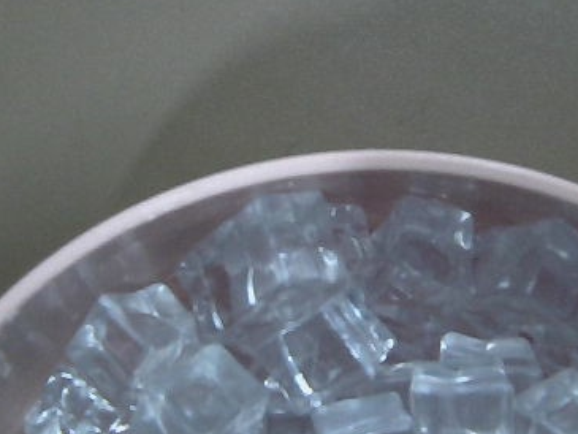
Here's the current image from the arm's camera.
Please tell me whether the point at (466,320) or the point at (260,130) is farther from the camera. Tell me briefly.
The point at (260,130), I'd say.
What depth would a depth sensor at the camera report for the point at (505,325)? Tell me briefly.
17.7 cm from the camera.
distance from camera to the point at (201,282)? Answer in a sentence.
The camera is 18.1 cm from the point at (201,282).
what is distance of the point at (352,404) to the camera
Tell me briefly.
17.8 cm.
Which one is closer to the lens, the point at (315,119) or the point at (160,406), in this image? Answer in a sentence.
The closer one is the point at (160,406).
Measure how far the point at (201,282) and the point at (466,320) are from each other. Answer in a sentence.
I'd say 6.5 cm.
